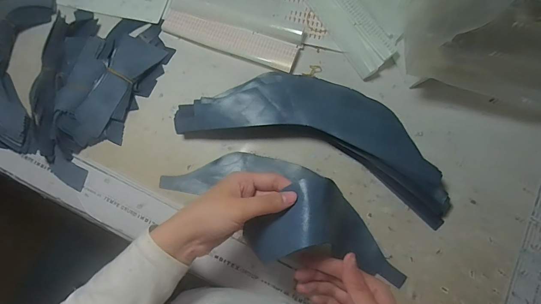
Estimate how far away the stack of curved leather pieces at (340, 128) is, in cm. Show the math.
Opposite edges: (178, 106), (450, 206)
Physical size ~ 38.6 cm
Size in pixels = sqrt((450 - 178)**2 + (206 - 106)**2) = 290 px
Focal length ~ 340 px
Distance from the camera = focal length * physical size / size in pixels = 340 * 38.6 / 290 = 45.3 cm
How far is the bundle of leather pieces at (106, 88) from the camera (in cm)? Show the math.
Opposite edges: (155, 25), (62, 181)
Physical size ~ 25.4 cm
Size in pixels = sqrt((155 - 62)**2 + (181 - 25)**2) = 182 px
Distance from the camera = focal length * physical size / size in pixels = 340 * 25.4 / 182 = 47.5 cm
